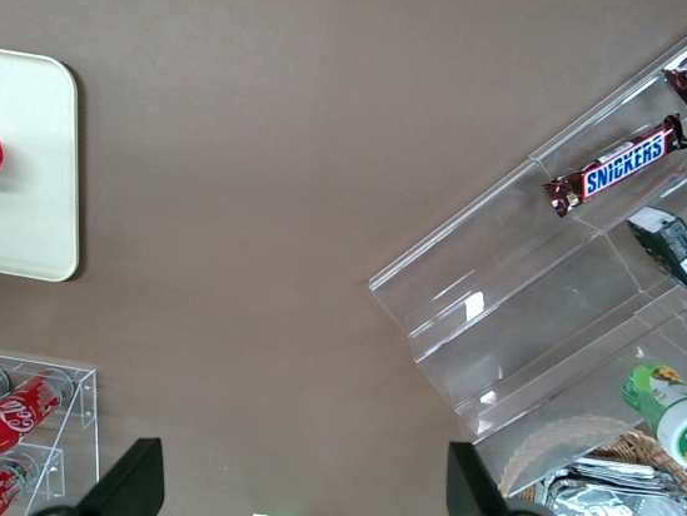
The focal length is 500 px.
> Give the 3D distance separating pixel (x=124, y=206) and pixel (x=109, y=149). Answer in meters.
Just about 0.064 meters.
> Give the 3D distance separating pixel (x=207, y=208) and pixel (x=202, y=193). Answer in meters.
Just about 0.018 meters.
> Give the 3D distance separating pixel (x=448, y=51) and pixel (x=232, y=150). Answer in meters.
Just about 0.252 meters.
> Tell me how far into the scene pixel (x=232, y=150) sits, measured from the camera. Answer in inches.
Approximately 21.9 inches.
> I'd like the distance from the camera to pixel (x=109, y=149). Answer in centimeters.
Around 56.6 centimeters.
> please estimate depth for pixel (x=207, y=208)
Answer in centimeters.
Depth: 57.6 centimeters.
